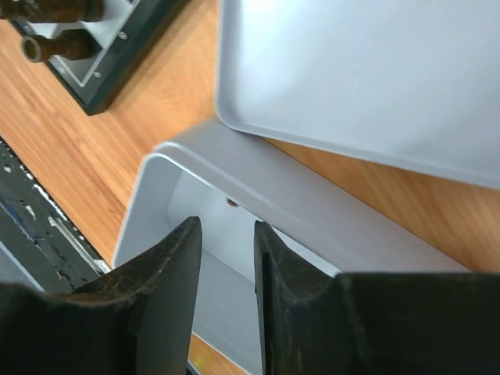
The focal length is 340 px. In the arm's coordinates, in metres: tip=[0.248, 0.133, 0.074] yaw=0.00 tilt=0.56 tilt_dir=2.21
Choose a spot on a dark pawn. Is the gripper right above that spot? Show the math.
Dark pawn: pixel (73, 42)
Spot straight below the gripper: (266, 174)
Gap right in the picture ≈ -0.107 m
Gap up in the picture ≈ 0.075 m
Picture right, in the arm's axes = (cos(yaw), sin(yaw)) = (cos(0.00), sin(0.00)) = (1.000, 0.000)
Picture up, in the arm's axes = (-sin(yaw), cos(yaw)) = (0.000, 1.000)
Move = gap right · picture right + gap up · picture up = -0.107 · (1.000, 0.000) + 0.075 · (0.000, 1.000) = (-0.107, 0.075) m
Goal = tip + move = (0.248, 0.133) + (-0.107, 0.075) = (0.141, 0.208) m
Distance to move = √((-0.107)² + 0.075²) = 0.131 m
Lined up (within 0.02 m)? 0.131 ≥ 0.02, so no
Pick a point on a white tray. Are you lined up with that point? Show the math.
White tray: pixel (423, 86)
Spot straight below the gripper: (266, 174)
Gap right in the picture ≈ 0.074 m
Gap up in the picture ≈ 0.056 m
Picture right, in the arm's axes = (cos(yaw), sin(yaw)) = (cos(0.00), sin(0.00)) = (1.000, 0.000)
Picture up, in the arm's axes = (-sin(yaw), cos(yaw)) = (0.000, 1.000)
Move = gap right · picture right + gap up · picture up = 0.074 · (1.000, 0.000) + 0.056 · (0.000, 1.000) = (0.074, 0.056) m
Goal = tip + move = (0.248, 0.133) + (0.074, 0.056) = (0.322, 0.189) m
Distance to move = √(0.074² + 0.056²) = 0.093 m
Lined up (within 0.02 m)? 0.093 ≥ 0.02, so no
